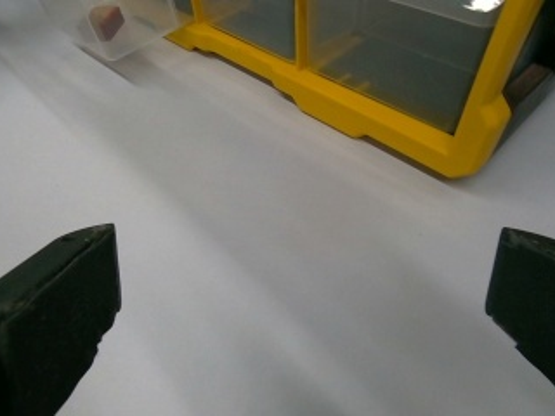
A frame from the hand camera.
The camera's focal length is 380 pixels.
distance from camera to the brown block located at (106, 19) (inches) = 10.8
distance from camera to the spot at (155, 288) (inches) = 7.4
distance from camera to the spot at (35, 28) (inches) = 16.0
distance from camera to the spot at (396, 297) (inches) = 7.0
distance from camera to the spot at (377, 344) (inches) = 6.5
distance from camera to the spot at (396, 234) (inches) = 7.9
